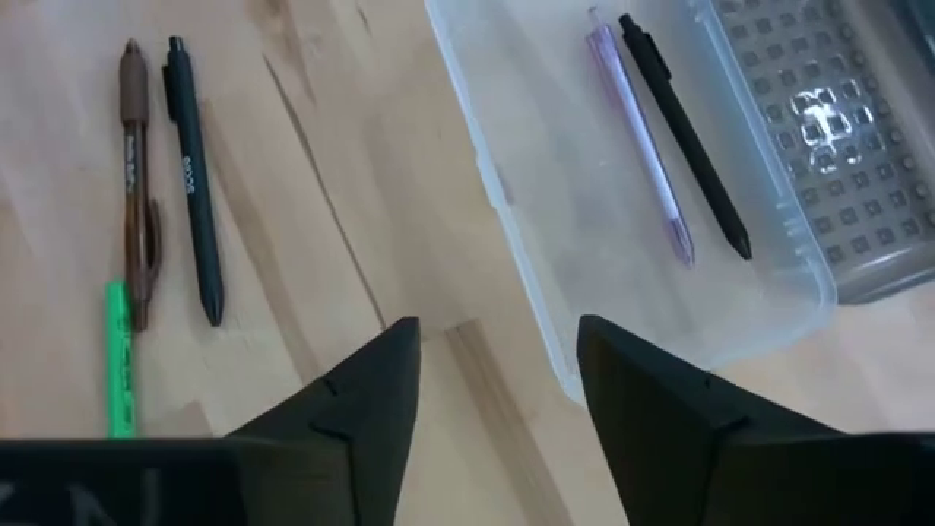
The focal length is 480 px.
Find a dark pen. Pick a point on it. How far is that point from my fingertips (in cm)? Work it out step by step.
Where the fingertips would meet: pixel (512, 341), depth ≈ 10.9 cm
Dark pen: pixel (177, 70), depth ≈ 23.0 cm
Forward = object depth − fingertip depth = 23.0 − 10.9 = 12.1 cm
Right of the fingertips ≈ -15.2 cm
Down from the fingertips ≈ -11.1 cm
Distance = √(forward² + right² + down²) = √(12.1² + (-15.2)² + (-11.1)²) = 22.4 cm
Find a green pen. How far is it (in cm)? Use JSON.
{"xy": [121, 402], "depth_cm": 20.3}
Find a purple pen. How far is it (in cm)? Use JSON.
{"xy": [615, 78], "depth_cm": 26.0}
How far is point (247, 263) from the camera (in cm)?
22.5
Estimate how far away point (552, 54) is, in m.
0.260
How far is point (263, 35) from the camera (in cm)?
24.4
